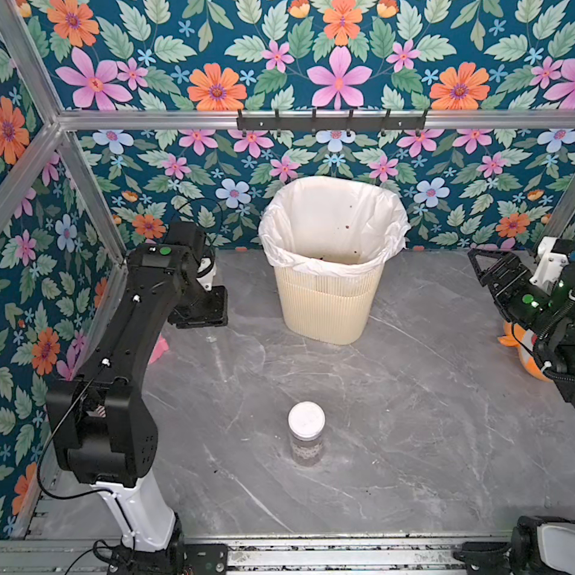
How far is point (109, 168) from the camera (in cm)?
105.4
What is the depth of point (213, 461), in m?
0.872
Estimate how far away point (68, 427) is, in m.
0.469
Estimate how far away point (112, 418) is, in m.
0.459
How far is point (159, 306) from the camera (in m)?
0.569
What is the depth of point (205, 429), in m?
0.921
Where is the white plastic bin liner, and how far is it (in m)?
(324, 224), 0.987 m
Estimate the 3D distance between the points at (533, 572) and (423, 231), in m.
0.806
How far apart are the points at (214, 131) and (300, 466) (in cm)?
73.4
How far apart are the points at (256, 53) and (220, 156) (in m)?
0.253
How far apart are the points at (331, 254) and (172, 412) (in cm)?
49.2
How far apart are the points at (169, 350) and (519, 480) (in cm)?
77.8
